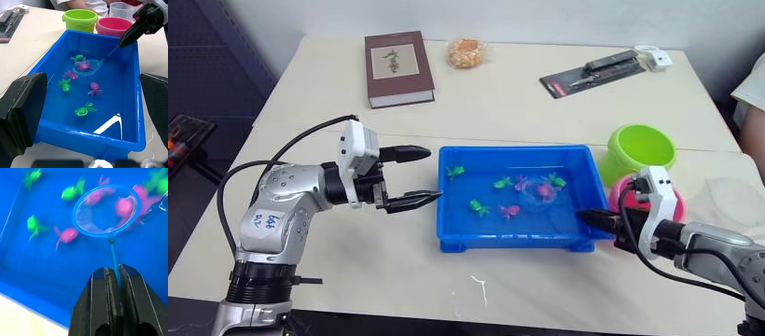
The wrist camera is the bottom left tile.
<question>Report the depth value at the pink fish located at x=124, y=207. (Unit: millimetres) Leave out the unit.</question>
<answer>165</answer>
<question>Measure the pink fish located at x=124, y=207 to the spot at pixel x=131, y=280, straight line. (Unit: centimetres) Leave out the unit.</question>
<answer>11.4</answer>
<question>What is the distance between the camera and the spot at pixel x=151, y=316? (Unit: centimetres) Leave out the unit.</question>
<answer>5.6</answer>
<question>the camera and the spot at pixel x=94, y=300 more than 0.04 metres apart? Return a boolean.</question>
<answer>true</answer>
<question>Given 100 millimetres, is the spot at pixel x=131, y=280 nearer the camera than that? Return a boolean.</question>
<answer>true</answer>
